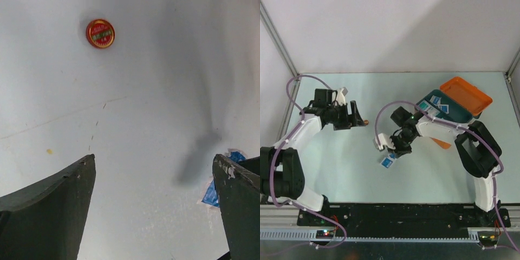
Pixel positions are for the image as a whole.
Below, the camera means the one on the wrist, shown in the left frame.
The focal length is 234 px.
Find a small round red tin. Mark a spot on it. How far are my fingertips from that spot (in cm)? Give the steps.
Where the fingertips would meet: pixel (153, 160), depth ≈ 14.9 cm
Small round red tin: pixel (99, 32), depth ≈ 21.2 cm
Forward = object depth − fingertip depth = 21.2 − 14.9 = 6.3 cm
Right of the fingertips ≈ -4.9 cm
Down from the fingertips ≈ -10.8 cm
Straight-line distance = √(forward² + right² + down²) = √(6.3² + (-4.9)² + (-10.8)²) = 13.4 cm
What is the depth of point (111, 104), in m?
0.242
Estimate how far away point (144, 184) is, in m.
0.285
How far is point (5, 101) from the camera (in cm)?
19.5
